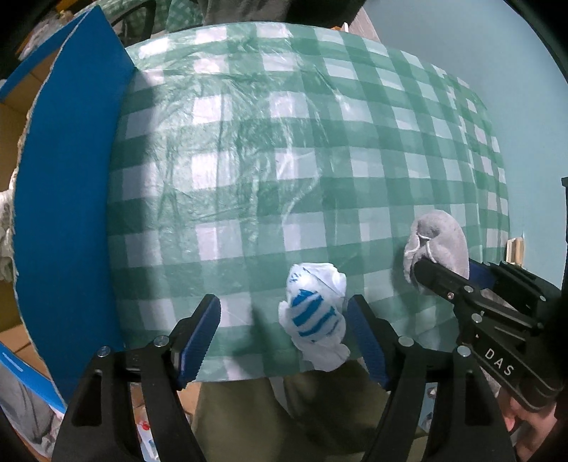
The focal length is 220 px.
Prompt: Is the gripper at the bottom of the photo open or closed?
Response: The gripper at the bottom is open.

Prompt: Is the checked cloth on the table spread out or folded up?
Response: The checked cloth is spread out over the table.

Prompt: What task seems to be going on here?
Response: Picking up small bundled cloth items

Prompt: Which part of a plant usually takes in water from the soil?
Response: The roots usually take in water from the soil.

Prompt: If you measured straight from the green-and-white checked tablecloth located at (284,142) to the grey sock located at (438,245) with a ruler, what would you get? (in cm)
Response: 15.0

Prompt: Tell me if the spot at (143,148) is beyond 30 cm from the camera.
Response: No

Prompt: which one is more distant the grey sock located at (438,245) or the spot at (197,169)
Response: spot at (197,169)

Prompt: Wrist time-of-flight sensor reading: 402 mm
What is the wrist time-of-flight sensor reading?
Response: The wrist time-of-flight sensor reads 402 mm.

